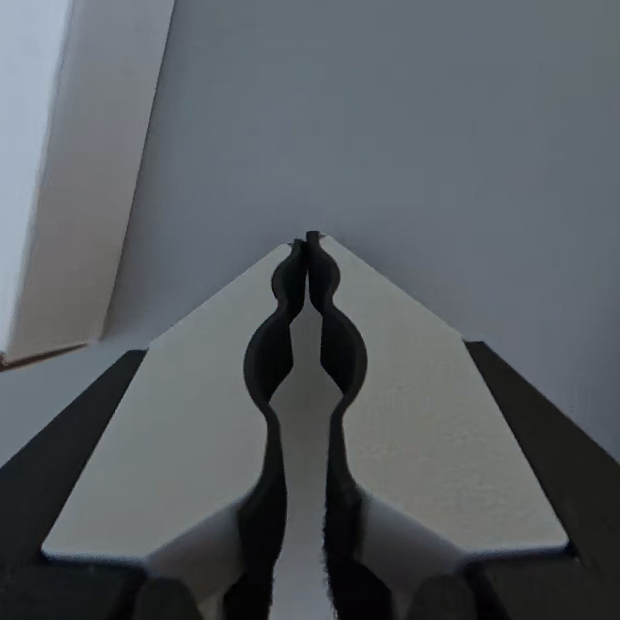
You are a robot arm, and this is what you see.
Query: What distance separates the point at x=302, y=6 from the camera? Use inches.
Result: 6.5 in.
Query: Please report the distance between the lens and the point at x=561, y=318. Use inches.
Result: 6.6 in.
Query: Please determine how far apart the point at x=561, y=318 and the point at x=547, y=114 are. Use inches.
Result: 2.4 in.
